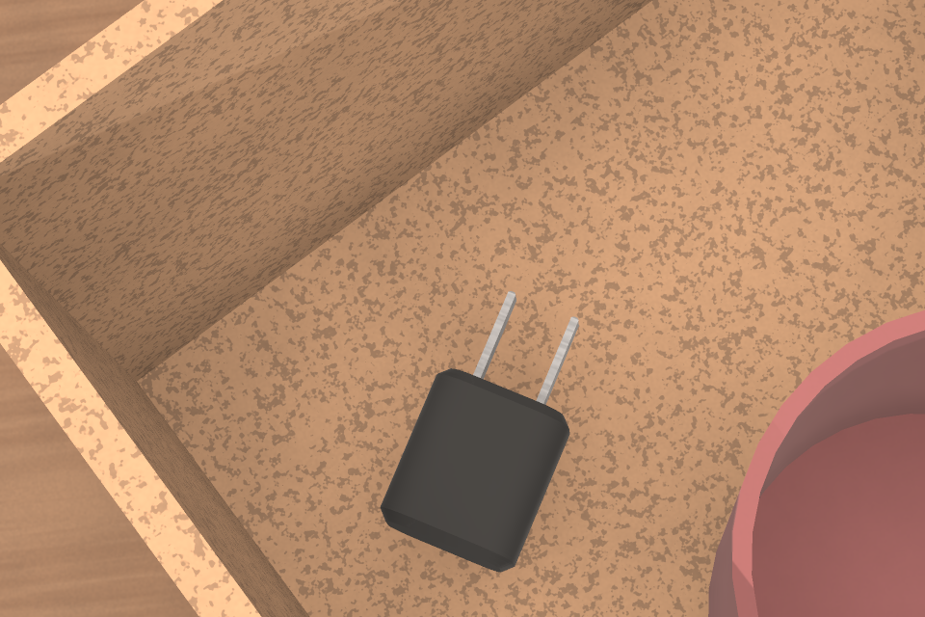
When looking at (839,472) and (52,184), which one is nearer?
(52,184)

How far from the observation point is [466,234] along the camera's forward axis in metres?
0.583

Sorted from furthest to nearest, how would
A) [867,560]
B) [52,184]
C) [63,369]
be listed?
[867,560], [52,184], [63,369]

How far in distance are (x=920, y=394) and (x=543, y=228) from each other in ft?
0.270

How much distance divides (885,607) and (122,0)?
0.620 feet

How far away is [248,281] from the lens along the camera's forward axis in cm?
57.0

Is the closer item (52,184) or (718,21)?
(52,184)

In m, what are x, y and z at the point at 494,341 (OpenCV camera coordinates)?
(0.006, 0.006, 0.565)

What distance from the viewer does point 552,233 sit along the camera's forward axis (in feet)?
1.910

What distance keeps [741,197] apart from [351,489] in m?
0.093

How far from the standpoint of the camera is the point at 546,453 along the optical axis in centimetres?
55.6

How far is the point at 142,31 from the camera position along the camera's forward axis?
1.376 ft

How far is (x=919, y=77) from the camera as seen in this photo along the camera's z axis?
58.4cm

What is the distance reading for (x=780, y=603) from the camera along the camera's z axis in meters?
0.564

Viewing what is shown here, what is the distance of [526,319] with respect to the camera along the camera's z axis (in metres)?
0.579

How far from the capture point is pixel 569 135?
23.05 inches

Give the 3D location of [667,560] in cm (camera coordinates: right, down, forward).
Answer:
(3.8, 4.7, 57.0)

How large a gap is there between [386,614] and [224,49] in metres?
0.163

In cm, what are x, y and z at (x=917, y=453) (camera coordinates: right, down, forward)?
(8.5, 2.7, 56.8)

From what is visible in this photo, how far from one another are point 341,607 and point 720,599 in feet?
0.296

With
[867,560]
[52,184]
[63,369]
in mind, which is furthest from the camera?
[867,560]

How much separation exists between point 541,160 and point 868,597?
10.4 cm

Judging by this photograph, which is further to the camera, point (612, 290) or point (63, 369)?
point (612, 290)
